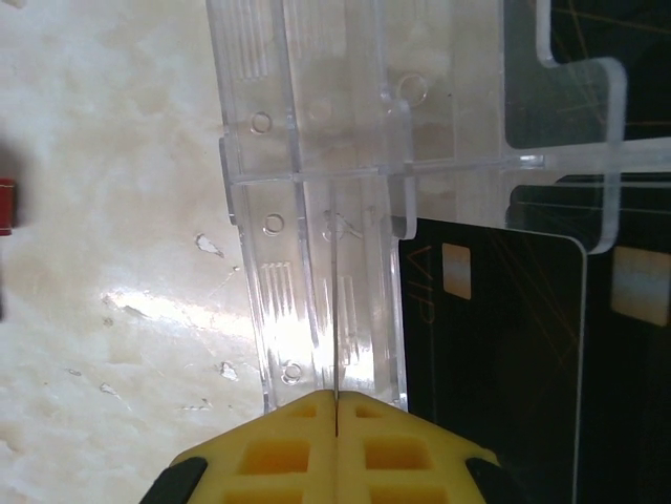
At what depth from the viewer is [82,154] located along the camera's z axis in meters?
0.156

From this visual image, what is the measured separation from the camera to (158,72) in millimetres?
147

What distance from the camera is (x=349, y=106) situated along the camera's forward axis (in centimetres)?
14.5

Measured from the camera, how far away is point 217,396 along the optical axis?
6.94 inches

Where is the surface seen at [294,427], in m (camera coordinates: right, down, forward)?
(-0.007, 0.030, 0.073)

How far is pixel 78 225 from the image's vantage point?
162 millimetres

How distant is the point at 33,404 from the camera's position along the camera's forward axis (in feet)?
0.601

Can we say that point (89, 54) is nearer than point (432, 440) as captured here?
No

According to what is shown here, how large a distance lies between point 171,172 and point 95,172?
0.030 m

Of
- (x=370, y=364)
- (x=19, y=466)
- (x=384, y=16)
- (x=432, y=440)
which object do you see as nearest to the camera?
(x=432, y=440)

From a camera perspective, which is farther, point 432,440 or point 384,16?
point 384,16

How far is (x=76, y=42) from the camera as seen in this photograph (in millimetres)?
146

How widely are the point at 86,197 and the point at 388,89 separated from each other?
12.2cm

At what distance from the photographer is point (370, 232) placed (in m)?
0.152

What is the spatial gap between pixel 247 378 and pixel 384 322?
0.063 metres

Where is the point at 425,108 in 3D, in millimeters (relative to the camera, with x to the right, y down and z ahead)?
(31, -51, 143)

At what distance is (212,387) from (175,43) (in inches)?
5.31

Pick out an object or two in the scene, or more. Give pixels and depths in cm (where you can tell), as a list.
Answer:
- thin credit card (333,315): 16.1 cm
- clear plastic tray (315,242)
